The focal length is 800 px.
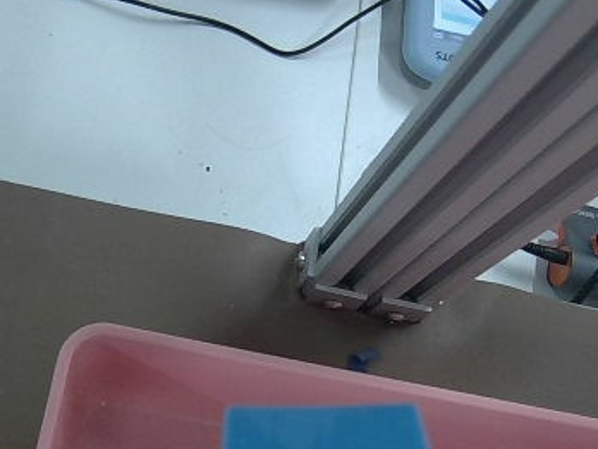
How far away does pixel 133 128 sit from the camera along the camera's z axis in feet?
1.744

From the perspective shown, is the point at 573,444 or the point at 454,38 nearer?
the point at 573,444

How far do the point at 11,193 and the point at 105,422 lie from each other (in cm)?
12.0

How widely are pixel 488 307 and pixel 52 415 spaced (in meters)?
0.249

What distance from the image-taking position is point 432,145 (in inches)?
10.17

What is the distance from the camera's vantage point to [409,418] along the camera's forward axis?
16.2 cm

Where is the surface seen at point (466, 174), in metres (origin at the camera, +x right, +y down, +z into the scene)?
(0.056, -0.016, 0.272)

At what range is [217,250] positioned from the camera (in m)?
0.396

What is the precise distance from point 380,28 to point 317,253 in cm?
28.1

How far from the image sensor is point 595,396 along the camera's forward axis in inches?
16.62

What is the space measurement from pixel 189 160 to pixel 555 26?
0.358 metres

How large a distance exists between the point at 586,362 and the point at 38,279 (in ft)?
0.935

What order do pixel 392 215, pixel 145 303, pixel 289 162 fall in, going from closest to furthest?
pixel 392 215 → pixel 145 303 → pixel 289 162

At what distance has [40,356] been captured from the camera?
1.168ft

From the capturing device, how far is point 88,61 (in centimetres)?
54.2

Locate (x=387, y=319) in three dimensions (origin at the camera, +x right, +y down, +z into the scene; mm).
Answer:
(44, 48, 401)

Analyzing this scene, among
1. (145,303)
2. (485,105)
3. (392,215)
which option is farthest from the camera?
(145,303)

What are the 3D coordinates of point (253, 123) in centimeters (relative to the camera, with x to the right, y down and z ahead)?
(-3.1, -6.9, 55.5)

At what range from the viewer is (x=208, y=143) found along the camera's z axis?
54.1 cm

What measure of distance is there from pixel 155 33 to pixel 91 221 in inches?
8.60

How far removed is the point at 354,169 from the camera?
1.840 ft

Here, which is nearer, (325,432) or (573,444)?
(325,432)

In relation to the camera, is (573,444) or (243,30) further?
(243,30)
